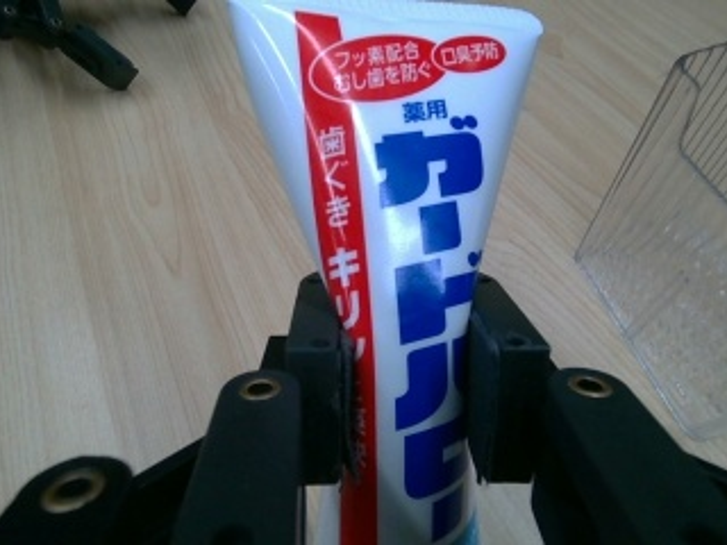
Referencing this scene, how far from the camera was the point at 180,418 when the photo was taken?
0.199 m

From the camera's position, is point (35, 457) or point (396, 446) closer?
point (396, 446)

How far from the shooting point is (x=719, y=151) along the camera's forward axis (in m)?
0.225

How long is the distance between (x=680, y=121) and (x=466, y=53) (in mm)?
129

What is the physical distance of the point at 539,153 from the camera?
0.964 ft

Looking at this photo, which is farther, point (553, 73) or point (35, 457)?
point (553, 73)

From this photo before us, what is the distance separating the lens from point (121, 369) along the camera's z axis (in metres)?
0.209

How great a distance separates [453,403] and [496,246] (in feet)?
0.581

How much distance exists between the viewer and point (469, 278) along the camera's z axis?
0.084m

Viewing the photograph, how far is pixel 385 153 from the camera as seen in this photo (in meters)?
0.078

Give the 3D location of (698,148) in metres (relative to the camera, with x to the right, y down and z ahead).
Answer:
(0.147, -0.054, 0.218)

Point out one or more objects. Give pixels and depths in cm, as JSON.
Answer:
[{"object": "container", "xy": [725, 248], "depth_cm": 15.6}, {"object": "white toothpaste tube", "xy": [407, 194], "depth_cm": 7.9}]

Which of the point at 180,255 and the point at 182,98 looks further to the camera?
the point at 182,98

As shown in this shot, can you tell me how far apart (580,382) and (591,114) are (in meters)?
0.295

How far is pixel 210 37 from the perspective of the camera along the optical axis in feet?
1.151

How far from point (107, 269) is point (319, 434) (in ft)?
0.657

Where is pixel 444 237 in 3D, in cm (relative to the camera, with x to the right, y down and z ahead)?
(1.3, -0.6, 8.1)

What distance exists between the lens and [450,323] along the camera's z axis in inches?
3.32
